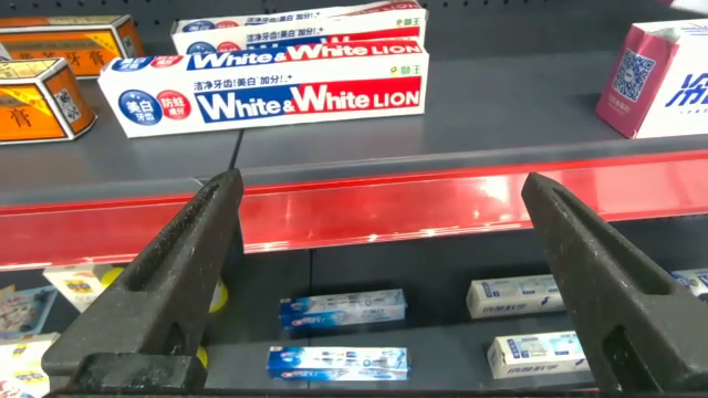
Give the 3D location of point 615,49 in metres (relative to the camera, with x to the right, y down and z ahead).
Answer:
(0.252, -0.148, 0.344)

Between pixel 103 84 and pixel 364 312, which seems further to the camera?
pixel 364 312

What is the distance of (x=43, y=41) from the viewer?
309 mm

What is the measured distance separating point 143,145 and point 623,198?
31.7 cm

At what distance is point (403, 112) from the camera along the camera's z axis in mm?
258

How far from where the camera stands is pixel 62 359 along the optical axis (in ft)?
0.210

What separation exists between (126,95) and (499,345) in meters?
0.533

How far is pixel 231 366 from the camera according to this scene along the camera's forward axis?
1.849 feet

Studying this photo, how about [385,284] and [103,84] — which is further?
[385,284]

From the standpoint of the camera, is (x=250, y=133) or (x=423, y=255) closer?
(x=250, y=133)

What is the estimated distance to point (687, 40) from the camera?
0.639 feet

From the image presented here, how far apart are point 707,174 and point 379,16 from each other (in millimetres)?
257

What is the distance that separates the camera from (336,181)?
21.5 cm

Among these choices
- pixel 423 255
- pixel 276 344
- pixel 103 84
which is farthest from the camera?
pixel 423 255

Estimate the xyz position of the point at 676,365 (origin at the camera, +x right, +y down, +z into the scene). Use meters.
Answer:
(0.059, 0.030, 0.065)

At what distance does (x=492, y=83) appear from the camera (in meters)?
0.296

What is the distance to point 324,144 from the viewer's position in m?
0.237

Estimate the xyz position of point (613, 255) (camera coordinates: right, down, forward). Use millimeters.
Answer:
(65, 13, 90)

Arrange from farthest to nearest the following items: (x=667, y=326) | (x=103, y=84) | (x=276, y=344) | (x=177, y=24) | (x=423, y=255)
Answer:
(x=423, y=255)
(x=276, y=344)
(x=177, y=24)
(x=103, y=84)
(x=667, y=326)

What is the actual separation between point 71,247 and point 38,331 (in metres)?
0.578

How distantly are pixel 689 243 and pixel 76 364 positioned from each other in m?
0.934

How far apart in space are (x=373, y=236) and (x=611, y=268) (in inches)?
5.83

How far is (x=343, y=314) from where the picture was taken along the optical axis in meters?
0.587
